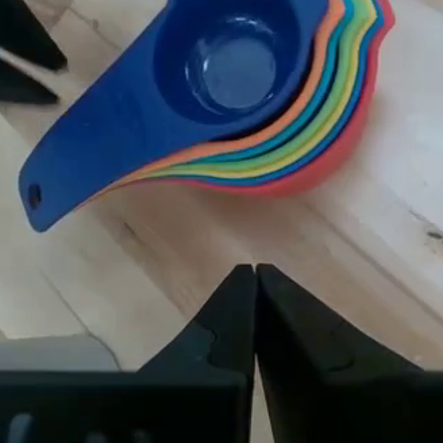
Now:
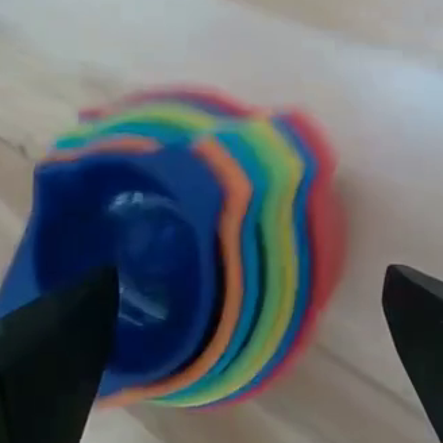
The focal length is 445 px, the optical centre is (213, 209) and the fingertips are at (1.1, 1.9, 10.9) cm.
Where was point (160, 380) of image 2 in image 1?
[233, 136]
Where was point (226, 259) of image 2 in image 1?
[316, 51]
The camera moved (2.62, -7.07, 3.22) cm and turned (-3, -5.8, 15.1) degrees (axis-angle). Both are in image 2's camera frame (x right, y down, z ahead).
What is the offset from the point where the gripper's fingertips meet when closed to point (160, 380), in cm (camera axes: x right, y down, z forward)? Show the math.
In image 1: (233, 136)
Lens distortion: small
Without the rotation = (233, 136) rotated by (3, 5.8, -15.1) degrees = (255, 103)
Disparity in y = 103 - 380 = -277 px
Pixels from centre = 103 - 209 = -106 px
Depth = (focal length * move down - pixels from centre * move ahead) / disparity = (445 * (-7.07) - (-106) * 3.22) / (-277) = (-3146.15 - (-341.32)) / (-277) = -2804.83 / (-277) = 10.1 cm
Right of the camera = (x - centre x) * depth / focal length = (160 - 213) * 10.1 / 445 = -1.2 cm
Down from the camera = (y - centre y) * depth / focal length = (380 - 209) * 10.1 / 445 = 3.9 cm
From the fingertips = (right, down, depth) - fingertips = (-1.2, 3.9, 10.1) - (1.1, 1.9, 10.9) = (-2.3, 2.0, -0.8) cm
Between the fingers? maybe
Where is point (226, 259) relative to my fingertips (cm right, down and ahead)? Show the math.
In image 1: (316, 51)
Lens distortion: small
Without the rotation = (316, 51) rotated by (3, 5.8, -15.1) degrees = (316, -8)
Disparity in y = -8 - 259 = -267 px
Pixels from centre = -8 - 209 = -217 px
Depth = (focal length * move down - pixels from centre * move ahead) / disparity = (445 * (-7.07) - (-217) * 3.22) / (-267) = (-3146.15 - (-698.74)) / (-267) = -2447.41 / (-267) = 9.2 cm
Right of the camera = (x - centre x) * depth / focal length = (226 - 213) * 9.2 / 445 = 0.3 cm
Down from the camera = (y - centre y) * depth / focal length = (259 - 209) * 9.2 / 445 = 1.0 cm
From the fingertips = (right, down, depth) - fingertips = (0.3, 1.0, 9.2) - (1.1, 1.9, 10.9) = (-0.8, -0.9, -1.7) cm
Between the fingers? maybe
